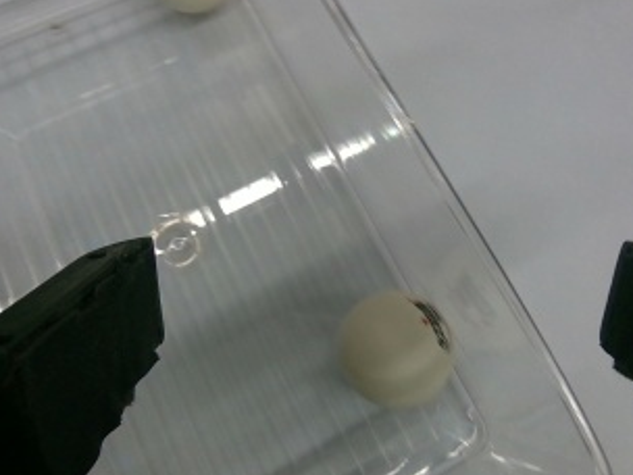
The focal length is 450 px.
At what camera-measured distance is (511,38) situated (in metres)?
0.21

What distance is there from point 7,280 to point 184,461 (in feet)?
0.34

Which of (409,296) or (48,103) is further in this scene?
(48,103)

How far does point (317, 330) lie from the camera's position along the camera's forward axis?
7.21 inches

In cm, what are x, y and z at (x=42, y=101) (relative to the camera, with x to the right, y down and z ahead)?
(-12.1, -6.0, 20.6)

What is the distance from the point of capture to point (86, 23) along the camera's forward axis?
21.4 centimetres

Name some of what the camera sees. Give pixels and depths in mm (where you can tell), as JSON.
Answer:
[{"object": "white ball", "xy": [394, 351], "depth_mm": 162}, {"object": "clear tray", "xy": [523, 334]}]

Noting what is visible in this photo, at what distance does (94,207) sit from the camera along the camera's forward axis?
19.5 cm

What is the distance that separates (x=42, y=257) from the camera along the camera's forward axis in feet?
0.63

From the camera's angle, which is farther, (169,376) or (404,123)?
(404,123)

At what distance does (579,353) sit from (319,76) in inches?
6.47

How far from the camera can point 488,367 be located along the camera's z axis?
0.18m

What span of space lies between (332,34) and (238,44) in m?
0.04

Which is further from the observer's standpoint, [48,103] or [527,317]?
[48,103]

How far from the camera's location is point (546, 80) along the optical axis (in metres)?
0.21

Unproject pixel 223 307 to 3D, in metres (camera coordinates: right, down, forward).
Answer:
(-0.037, 0.028, 0.186)

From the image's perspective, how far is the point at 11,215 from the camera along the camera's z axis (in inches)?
7.67

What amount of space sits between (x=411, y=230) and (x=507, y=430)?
3.49 inches
